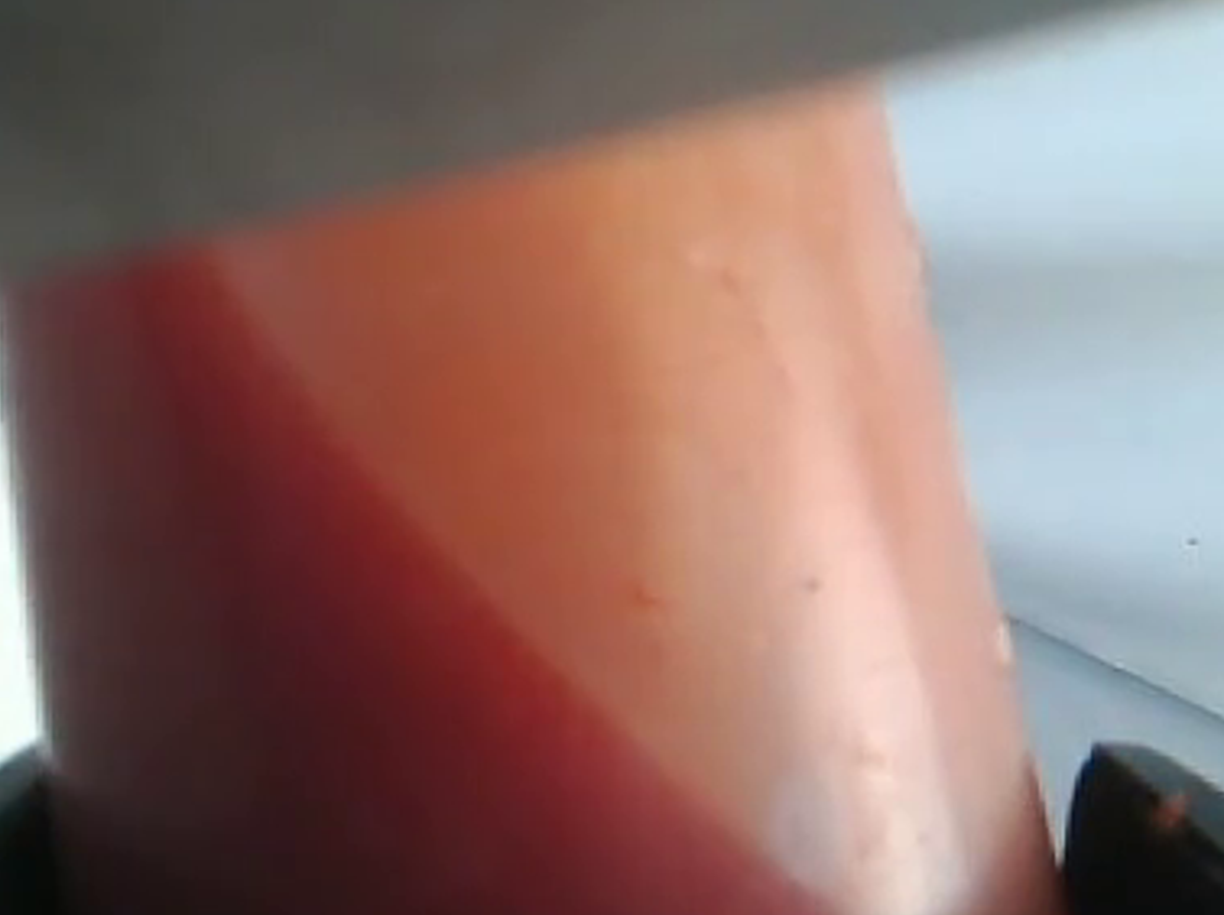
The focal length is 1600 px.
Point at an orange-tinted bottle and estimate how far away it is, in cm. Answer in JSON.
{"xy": [566, 900], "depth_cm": 8.9}
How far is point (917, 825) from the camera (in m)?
0.096
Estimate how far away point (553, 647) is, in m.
0.091
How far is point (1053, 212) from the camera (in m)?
0.991
